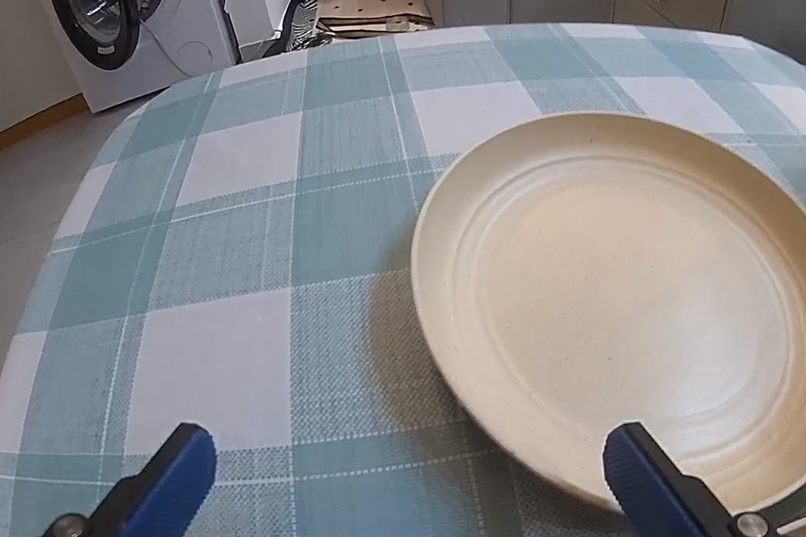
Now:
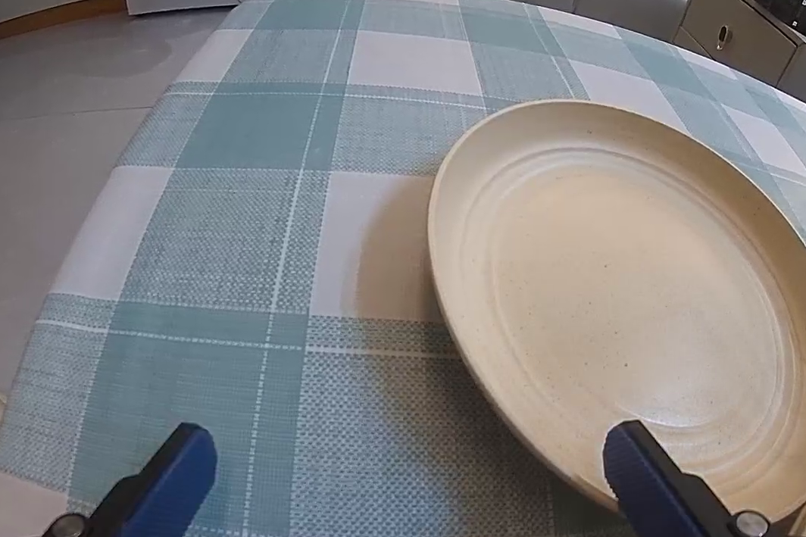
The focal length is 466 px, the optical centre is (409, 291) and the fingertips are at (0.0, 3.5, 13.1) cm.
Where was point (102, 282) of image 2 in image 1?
[8, 441]
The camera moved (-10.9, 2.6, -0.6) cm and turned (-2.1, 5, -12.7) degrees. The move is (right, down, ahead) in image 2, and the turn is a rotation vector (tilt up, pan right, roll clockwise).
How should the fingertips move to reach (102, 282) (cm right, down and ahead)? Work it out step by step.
Same point in image 1: (8, 441)
Lens distortion: too large to triangulate
Depth ≈ 14.9 cm
Right of the camera ≈ -11.7 cm
Down from the camera ≈ -0.3 cm
From the fingertips = (right, down, depth) - fingertips = (-11.7, -0.3, 14.9) - (0.0, 3.5, 13.1) = (-11.7, -3.8, 1.8) cm
Would closing now pinch that exact spot? no
